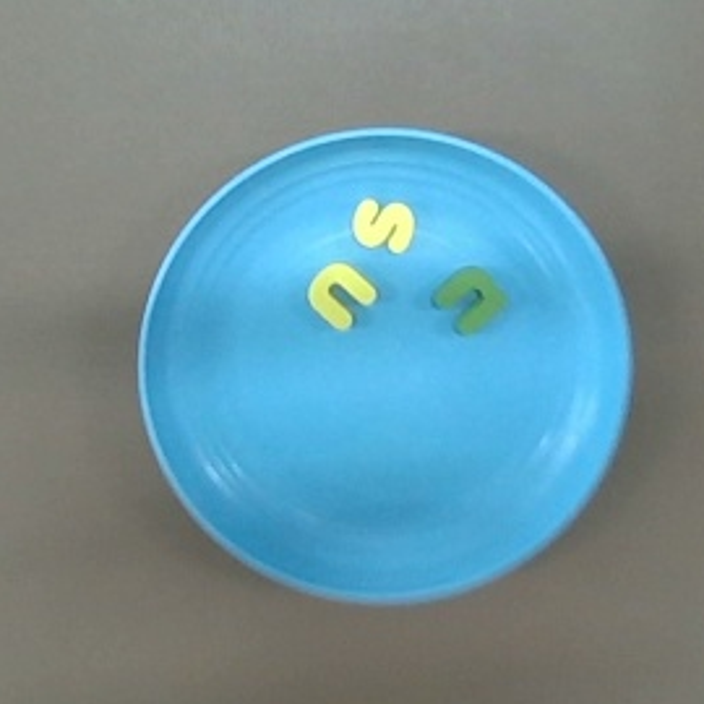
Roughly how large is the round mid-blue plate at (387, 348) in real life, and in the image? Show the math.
Actual size ≈ 19.4 cm
Opposite edges: (214, 537), (555, 196)
Apparent size = √((555 − 214)² + (537 − 196)²) = 482 px
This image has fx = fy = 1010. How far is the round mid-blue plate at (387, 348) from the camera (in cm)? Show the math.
Distance = focal length × actual size ÷ apparent size = 1010 × 19.4 ÷ 482 = 40.7 cm
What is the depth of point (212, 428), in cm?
41.2
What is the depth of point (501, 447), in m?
0.43
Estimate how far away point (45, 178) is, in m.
0.41
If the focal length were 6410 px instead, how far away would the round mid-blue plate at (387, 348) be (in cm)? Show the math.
Distance = focal length × actual size ÷ apparent size = 6410 × 19.4 ÷ 482 = 258.0 cm
